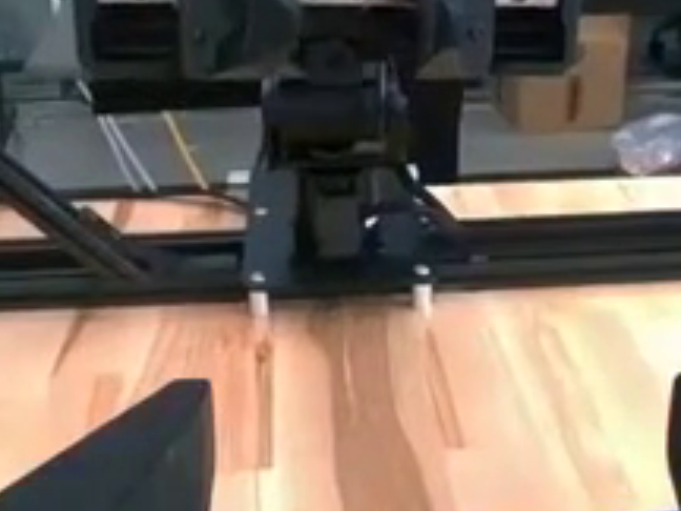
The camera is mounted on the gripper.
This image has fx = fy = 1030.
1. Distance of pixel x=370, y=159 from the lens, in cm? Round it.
around 66 centimetres
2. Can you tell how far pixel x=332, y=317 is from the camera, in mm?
around 654 millimetres
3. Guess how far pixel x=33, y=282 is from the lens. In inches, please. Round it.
around 26 inches
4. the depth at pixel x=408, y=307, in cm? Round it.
around 66 centimetres
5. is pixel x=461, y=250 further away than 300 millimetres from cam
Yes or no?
yes
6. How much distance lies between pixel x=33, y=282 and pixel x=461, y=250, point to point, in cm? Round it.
around 29 centimetres
